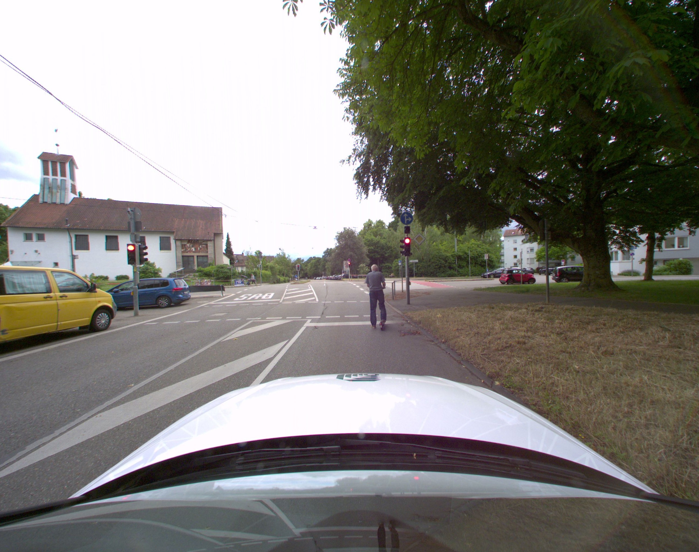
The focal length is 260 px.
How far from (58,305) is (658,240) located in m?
24.5

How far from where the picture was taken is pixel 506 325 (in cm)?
557

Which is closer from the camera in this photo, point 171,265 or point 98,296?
point 98,296

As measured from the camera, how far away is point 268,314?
10.1 meters

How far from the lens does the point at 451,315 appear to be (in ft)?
23.8

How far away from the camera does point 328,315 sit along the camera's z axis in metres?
9.84

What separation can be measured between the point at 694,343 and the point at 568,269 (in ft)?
81.4

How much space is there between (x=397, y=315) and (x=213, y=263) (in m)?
42.1

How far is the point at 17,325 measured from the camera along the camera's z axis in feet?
19.1

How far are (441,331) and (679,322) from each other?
4093 millimetres

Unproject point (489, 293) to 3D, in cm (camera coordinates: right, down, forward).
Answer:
(744, 106, 1441)

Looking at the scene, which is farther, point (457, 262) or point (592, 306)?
point (457, 262)

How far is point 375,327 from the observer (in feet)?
24.2

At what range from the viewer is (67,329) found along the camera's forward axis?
22.9 ft

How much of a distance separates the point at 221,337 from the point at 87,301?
4.50 metres

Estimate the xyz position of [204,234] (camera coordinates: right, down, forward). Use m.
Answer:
(-24.78, -6.56, 43.32)

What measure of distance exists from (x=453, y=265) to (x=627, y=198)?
97.0 ft

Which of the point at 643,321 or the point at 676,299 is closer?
the point at 643,321

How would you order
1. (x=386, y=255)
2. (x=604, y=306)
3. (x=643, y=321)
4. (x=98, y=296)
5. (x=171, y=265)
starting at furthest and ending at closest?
(x=386, y=255), (x=171, y=265), (x=98, y=296), (x=604, y=306), (x=643, y=321)

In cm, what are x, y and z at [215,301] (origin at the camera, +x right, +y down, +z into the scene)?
(-872, 165, 1638)

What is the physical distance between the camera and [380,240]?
60.8 metres

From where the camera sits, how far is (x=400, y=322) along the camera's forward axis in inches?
320

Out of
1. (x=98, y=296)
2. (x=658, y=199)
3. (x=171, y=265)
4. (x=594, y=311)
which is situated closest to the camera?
(x=594, y=311)
